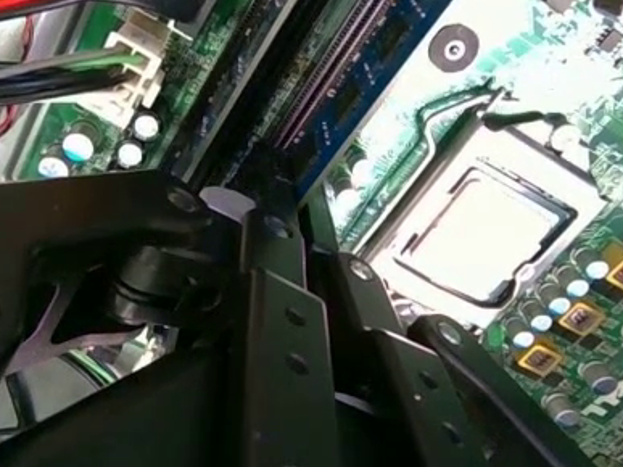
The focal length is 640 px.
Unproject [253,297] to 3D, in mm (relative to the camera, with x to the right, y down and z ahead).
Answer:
(-9, 10, 96)

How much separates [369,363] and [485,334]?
0.353 feet

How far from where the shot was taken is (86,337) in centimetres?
11.1

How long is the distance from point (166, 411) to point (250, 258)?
0.127 feet

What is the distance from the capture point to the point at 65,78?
11.6 centimetres

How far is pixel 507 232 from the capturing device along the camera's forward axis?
7.15 inches

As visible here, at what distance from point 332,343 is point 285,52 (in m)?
0.072

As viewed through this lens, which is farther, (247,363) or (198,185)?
(198,185)

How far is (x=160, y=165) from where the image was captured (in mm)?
160

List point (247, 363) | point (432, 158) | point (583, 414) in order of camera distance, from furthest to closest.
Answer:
point (583, 414) → point (432, 158) → point (247, 363)

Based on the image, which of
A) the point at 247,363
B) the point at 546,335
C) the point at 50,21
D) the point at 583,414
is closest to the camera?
the point at 247,363

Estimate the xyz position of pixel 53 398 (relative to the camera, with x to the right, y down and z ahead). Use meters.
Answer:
(-0.091, 0.059, 0.217)

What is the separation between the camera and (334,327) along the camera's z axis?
0.117m

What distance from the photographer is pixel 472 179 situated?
173 millimetres

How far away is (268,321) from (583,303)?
13.3 centimetres

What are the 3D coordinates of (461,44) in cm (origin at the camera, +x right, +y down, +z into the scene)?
(3.5, -4.5, 15.8)

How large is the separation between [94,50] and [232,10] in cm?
3.9

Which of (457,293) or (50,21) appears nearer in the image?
(50,21)

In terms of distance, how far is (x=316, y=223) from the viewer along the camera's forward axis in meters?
0.144

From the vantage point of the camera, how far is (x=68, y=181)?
0.327ft

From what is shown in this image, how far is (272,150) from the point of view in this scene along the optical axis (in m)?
0.159

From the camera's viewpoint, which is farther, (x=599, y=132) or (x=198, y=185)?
(x=599, y=132)

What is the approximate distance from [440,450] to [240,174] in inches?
3.41
